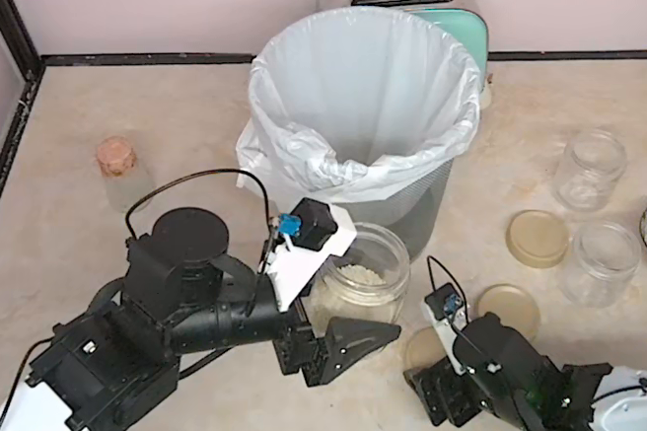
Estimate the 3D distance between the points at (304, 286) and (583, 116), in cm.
73.8
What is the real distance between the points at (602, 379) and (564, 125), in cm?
56.1
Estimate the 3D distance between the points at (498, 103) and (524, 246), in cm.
27.3
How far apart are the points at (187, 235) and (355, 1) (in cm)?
62.0
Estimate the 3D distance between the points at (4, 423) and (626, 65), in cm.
106.4
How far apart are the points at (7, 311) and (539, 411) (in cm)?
68.8
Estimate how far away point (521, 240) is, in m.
0.990
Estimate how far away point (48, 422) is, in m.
0.480
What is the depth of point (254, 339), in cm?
58.7
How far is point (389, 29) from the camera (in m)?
0.907
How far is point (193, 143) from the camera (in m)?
1.127
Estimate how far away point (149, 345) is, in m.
0.542
